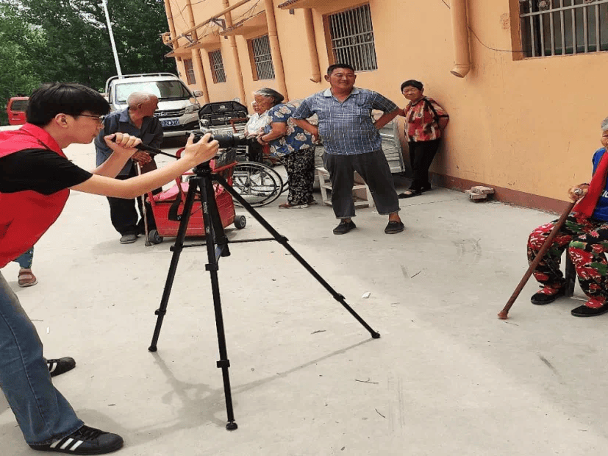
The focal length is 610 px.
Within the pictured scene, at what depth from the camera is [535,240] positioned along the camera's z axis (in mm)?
3736

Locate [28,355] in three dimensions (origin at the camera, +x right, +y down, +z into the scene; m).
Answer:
(-1.16, 0.54, 2.62)

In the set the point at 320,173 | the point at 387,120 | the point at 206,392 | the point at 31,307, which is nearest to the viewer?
the point at 206,392

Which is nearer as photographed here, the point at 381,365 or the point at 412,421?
the point at 412,421

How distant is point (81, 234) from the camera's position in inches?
281

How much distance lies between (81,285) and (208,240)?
2.81 meters

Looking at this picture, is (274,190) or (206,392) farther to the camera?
(274,190)

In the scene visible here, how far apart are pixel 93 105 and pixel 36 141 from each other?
30 cm

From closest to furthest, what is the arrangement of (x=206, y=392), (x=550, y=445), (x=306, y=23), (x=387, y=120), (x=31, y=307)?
1. (x=550, y=445)
2. (x=206, y=392)
3. (x=31, y=307)
4. (x=387, y=120)
5. (x=306, y=23)

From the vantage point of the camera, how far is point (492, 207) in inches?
245

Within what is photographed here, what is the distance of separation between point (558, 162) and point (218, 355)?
3.61m

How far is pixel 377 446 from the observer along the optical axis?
253 centimetres

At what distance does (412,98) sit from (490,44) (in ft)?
3.84

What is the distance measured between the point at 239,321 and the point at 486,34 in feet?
12.9

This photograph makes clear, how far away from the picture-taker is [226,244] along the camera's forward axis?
2.99 m

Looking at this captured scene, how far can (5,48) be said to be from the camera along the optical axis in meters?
39.8

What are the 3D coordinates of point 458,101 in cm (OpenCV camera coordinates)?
(171, -141, 677)

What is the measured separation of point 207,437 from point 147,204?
3955mm

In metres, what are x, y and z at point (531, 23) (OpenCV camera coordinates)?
(2.11, -1.90, 5.64)

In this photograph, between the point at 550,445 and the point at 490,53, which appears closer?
the point at 550,445

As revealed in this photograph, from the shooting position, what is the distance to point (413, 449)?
248 centimetres

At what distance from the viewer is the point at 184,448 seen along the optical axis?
2711 mm

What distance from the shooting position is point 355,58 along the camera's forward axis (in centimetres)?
896
